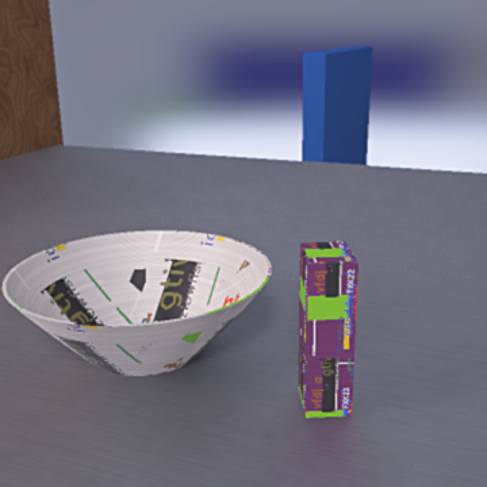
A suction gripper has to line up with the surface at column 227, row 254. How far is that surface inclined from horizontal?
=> about 52°
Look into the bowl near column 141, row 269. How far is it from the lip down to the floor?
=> about 5.3 cm
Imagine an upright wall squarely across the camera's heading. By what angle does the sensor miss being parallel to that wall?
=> about 18°
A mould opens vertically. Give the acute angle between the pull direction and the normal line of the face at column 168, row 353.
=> about 49°
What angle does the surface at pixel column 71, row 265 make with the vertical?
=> about 39°
